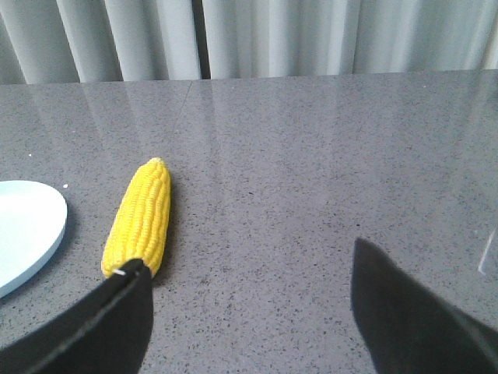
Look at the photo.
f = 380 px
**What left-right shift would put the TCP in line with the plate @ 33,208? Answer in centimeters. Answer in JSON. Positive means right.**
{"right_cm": -24.5}

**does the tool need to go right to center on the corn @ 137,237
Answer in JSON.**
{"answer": false}

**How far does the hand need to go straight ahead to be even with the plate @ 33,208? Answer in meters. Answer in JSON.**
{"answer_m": 0.296}

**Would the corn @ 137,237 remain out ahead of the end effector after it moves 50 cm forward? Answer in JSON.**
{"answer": false}

